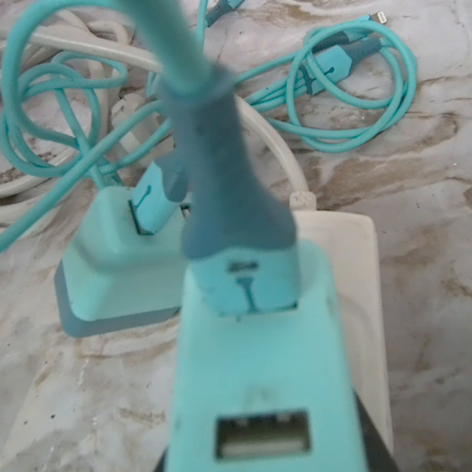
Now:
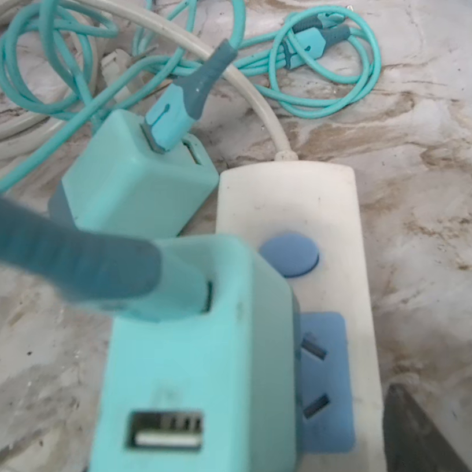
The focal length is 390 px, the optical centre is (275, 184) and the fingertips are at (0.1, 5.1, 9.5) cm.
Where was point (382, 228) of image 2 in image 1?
[415, 287]
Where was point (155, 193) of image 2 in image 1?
[145, 276]
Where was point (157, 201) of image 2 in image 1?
[147, 283]
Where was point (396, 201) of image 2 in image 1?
[433, 252]
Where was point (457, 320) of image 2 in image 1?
out of view
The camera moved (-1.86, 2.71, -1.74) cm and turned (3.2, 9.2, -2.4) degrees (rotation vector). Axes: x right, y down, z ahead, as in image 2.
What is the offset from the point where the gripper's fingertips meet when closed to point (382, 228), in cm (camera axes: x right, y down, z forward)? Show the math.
Same point in image 1: (415, 287)
Lens distortion: small
Without the rotation = (415, 287) rotated by (-3.2, -9.2, 2.4) degrees = (345, 310)
Parallax in y = 310 - 228 = 82 px
Pixels from centre = 310 - 184 = 126 px
Depth = (focal length * move down - pixels from centre * move ahead) / parallax = (390 * 2.71 - 126 * (-1.74)) / 82 = (1056.9 - (-219.24)) / 82 = 1276.14 / 82 = 15.6 cm
Right of the camera ≈ 4.3 cm
Down from the camera ≈ 1.6 cm
Offset = (right, down, depth) - fingertips = (4.3, 1.6, 15.6) - (0.1, 5.1, 9.5) = (4.2, -3.5, 6.1) cm
Between the fingers? no
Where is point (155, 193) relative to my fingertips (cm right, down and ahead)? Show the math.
Same point in image 1: (145, 276)
Lens distortion: small
Without the rotation = (145, 276) rotated by (-3.2, -9.2, 2.4) degrees = (63, 300)
Parallax in y = 300 - 193 = 107 px
Pixels from centre = 300 - 184 = 116 px
Depth = (focal length * move down - pixels from centre * move ahead) / parallax = (390 * 2.71 - 116 * (-1.74)) / 107 = (1056.9 - (-201.84)) / 107 = 1258.74 / 107 = 11.8 cm
Right of the camera = (x - centre x) * depth / focal length = (155 - 275) * 11.8 / 390 = -3.6 cm
Down from the camera = (y - centre y) * depth / focal length = (193 - 184) * 11.8 / 390 = 0.3 cm
Offset = (right, down, depth) - fingertips = (-3.6, 0.3, 11.8) - (0.1, 5.1, 9.5) = (-3.7, -4.8, 2.3) cm
Between the fingers? no
